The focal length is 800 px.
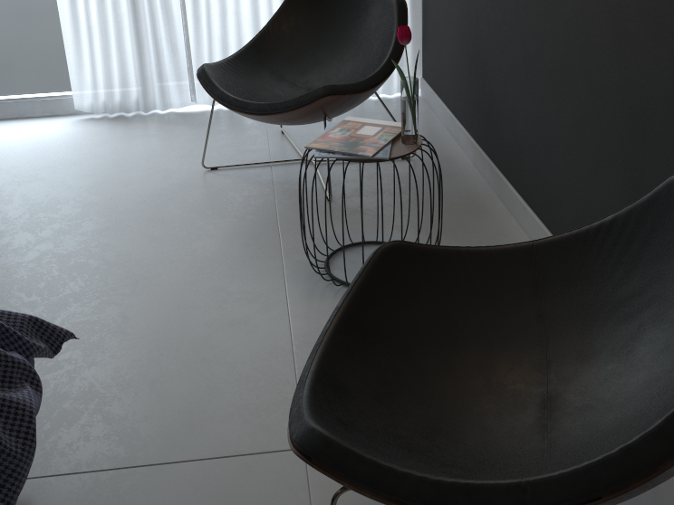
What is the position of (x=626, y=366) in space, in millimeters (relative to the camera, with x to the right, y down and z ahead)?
(527, 206, 1493)

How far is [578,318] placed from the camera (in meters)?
1.64

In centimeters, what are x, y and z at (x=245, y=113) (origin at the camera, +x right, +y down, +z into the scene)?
(-35, -53, 304)

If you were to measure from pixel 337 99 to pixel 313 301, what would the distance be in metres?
0.86

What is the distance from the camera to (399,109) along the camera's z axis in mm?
4089

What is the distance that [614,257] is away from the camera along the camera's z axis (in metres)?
1.63

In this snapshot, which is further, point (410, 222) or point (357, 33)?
point (357, 33)

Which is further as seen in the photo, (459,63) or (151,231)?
(459,63)

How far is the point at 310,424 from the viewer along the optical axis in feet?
4.16

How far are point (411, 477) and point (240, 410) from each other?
91cm

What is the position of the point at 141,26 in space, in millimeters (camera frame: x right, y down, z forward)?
(-991, -1143, 3955)

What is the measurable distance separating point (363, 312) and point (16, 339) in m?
0.67

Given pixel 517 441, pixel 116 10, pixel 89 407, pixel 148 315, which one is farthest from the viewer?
pixel 116 10

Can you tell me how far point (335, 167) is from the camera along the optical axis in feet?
11.2

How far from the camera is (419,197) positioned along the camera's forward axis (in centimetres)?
310

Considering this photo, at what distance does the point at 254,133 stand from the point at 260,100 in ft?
1.77

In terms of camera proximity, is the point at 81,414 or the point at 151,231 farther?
the point at 151,231

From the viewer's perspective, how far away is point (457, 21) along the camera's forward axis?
344 centimetres

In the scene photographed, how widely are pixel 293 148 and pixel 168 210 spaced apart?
2.53ft

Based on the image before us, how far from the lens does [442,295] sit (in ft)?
5.75

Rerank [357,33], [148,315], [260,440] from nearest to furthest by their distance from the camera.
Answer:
[260,440]
[148,315]
[357,33]

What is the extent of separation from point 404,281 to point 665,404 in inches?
23.9

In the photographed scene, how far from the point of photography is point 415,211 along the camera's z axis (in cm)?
300
